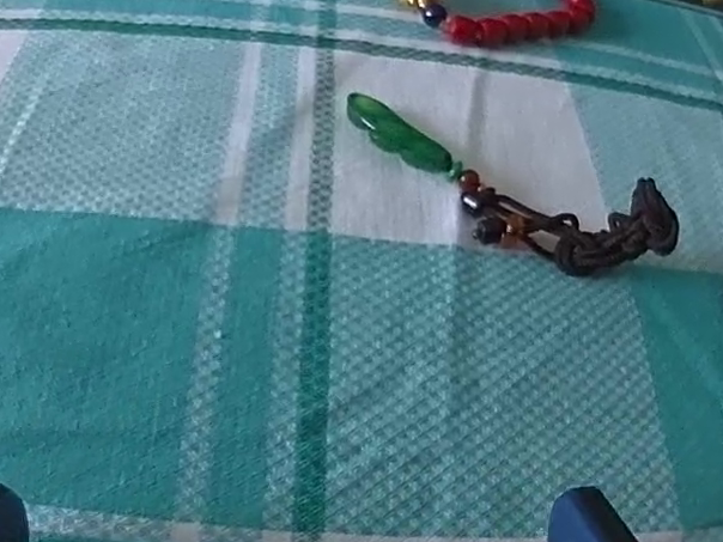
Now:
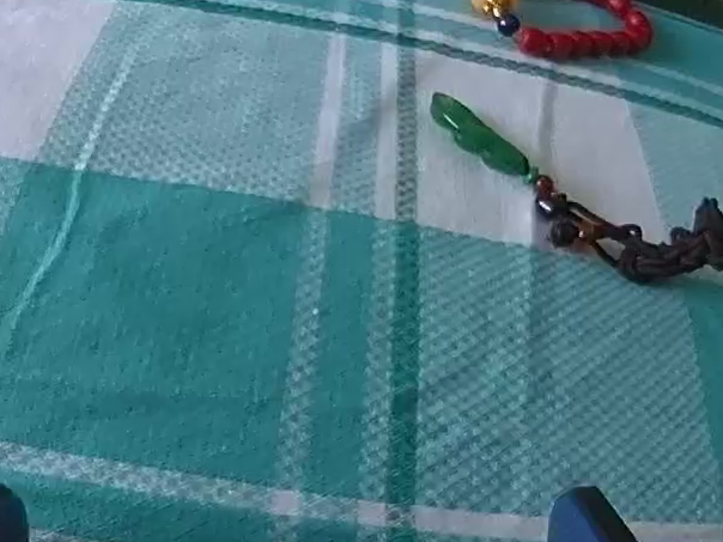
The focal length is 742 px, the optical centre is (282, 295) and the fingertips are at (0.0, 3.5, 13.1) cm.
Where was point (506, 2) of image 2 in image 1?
out of view
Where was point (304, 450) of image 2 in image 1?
[205, 480]
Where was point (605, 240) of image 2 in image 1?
[538, 233]
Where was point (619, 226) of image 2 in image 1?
[552, 217]
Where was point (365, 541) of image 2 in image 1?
out of view
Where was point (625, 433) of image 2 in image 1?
[563, 440]
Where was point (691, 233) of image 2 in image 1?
[628, 218]
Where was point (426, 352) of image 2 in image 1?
[337, 369]
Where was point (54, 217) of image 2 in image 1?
out of view
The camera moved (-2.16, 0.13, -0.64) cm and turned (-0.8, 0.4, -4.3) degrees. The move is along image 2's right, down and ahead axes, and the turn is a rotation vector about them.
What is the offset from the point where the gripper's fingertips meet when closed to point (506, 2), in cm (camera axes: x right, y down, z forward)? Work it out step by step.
Match in image 1: out of view, so can't triangulate
Depth ≈ 22.9 cm
Right of the camera ≈ 7.6 cm
Down from the camera ≈ -9.9 cm
Offset = (right, down, depth) - fingertips = (7.6, -9.9, 22.9) - (0.0, 3.5, 13.1) = (7.6, -13.4, 9.8) cm
Between the fingers? no
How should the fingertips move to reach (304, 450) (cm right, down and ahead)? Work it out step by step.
Match in image 1: (205, 480)
Lens distortion: small
Corrected for the turn = (205, 480) rotated by (0.8, -0.4, 4.3) degrees = (187, 463)
Parallax in x = 187 - 304 = -117 px
Pixels from centre = 187 - 282 = -95 px
Depth = (focal length × move right - pixels from centre × move ahead) / parallax = (742 × (-2.16) - (-95) × (-0.64)) / (-117) = (-1602.72 - 60.8) / (-117) = -1663.52 / (-117) = 14.2 cm
Right of the camera = (x - centre x) × depth / focal length = (304 - 282) × 14.2 / 742 = 0.4 cm
Down from the camera = (y - centre y) × depth / focal length = (450 - 295) × 14.2 / 742 = 3.0 cm
Offset = (right, down, depth) - fingertips = (0.4, 3.0, 14.2) - (0.0, 3.5, 13.1) = (0.4, -0.5, 1.1) cm
Between the fingers? maybe
